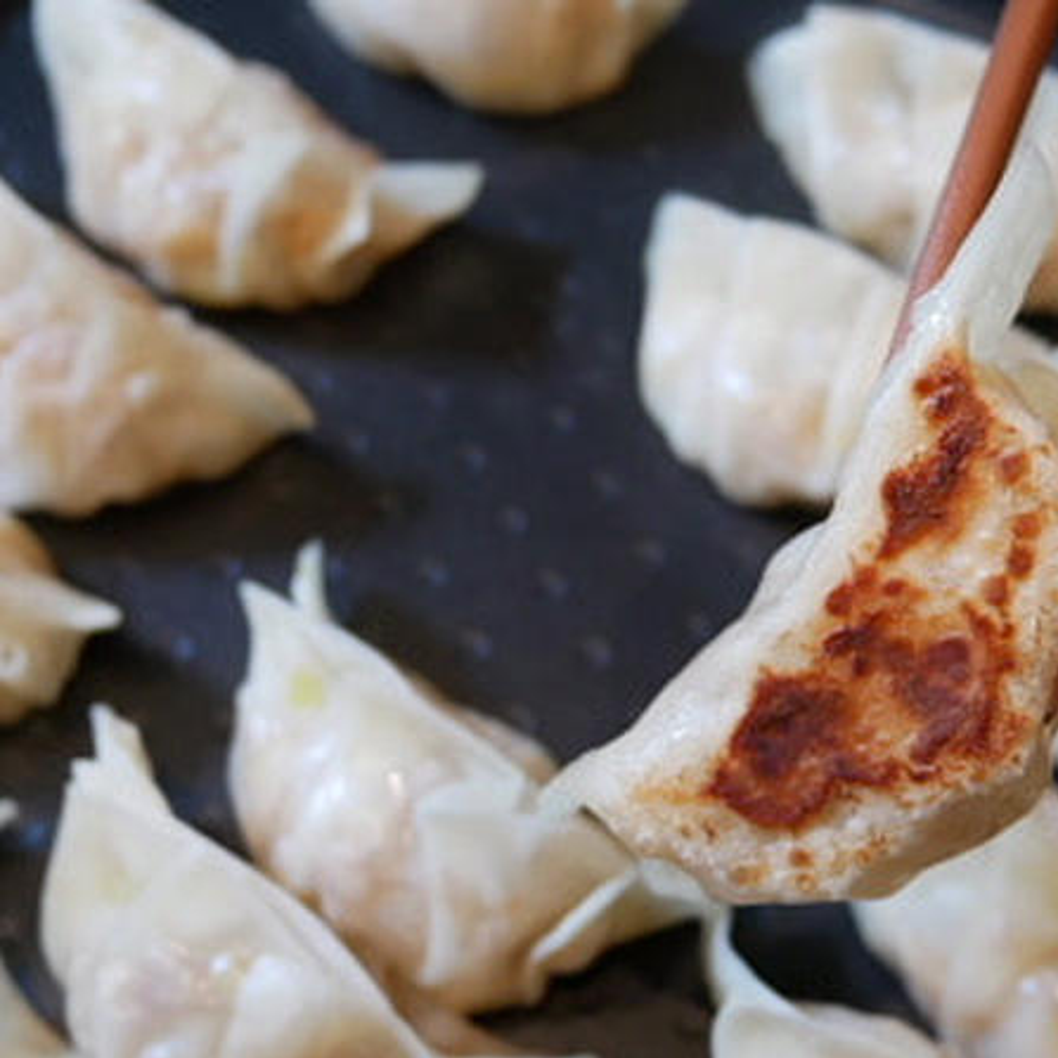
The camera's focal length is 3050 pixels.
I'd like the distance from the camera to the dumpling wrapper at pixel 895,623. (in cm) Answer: Roughly 29.7 centimetres
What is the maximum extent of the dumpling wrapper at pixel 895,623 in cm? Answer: Roughly 7.6 centimetres
